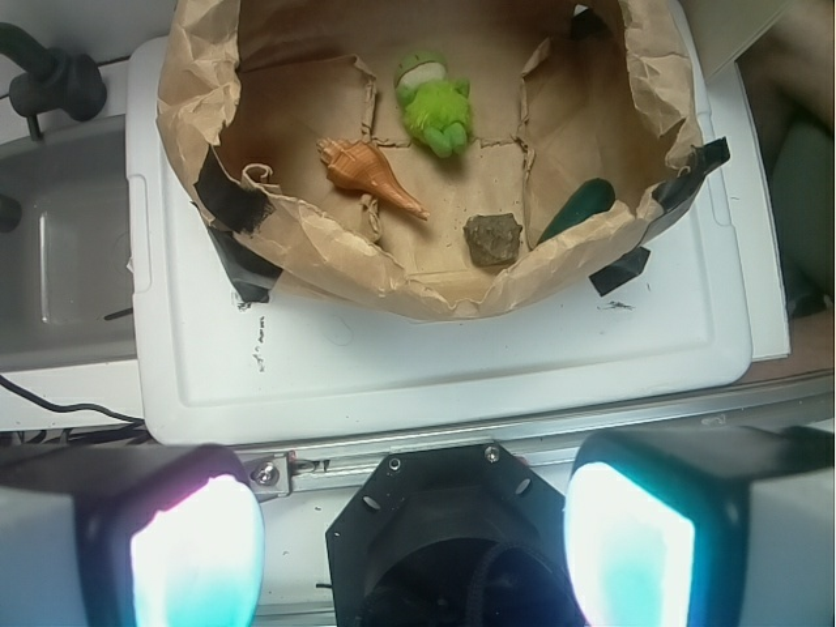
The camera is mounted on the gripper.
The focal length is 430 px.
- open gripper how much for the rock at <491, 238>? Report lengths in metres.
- Roughly 0.033 m.
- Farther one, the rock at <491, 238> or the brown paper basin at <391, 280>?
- My answer is the rock.
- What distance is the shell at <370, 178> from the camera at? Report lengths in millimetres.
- The shell at <370, 178> sits about 263 mm away.
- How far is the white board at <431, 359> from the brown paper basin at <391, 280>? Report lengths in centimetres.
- Straight line: 13.2 cm.
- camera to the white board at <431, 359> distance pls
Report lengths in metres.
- Approximately 0.285 m.
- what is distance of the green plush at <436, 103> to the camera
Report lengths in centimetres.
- 26.4 cm or so.
